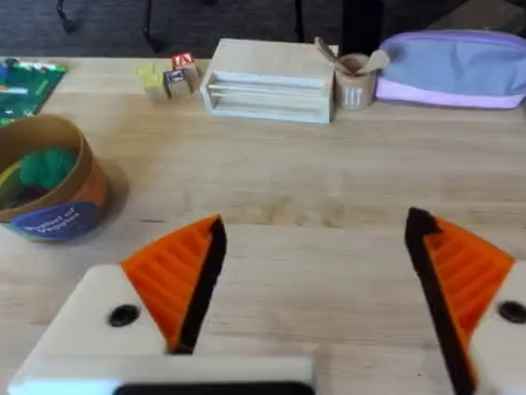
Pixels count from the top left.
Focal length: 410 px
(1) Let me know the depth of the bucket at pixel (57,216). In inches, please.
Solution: Depth: 18.4 in.
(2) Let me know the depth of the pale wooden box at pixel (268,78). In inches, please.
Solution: Depth: 24.0 in.
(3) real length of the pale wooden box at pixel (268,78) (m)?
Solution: I'd put the pale wooden box at pixel (268,78) at 0.190 m.
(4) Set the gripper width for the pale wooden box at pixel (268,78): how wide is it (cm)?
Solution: Probably around 12.5 cm.
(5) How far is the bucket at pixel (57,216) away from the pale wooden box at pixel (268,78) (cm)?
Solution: I get 33.3 cm.
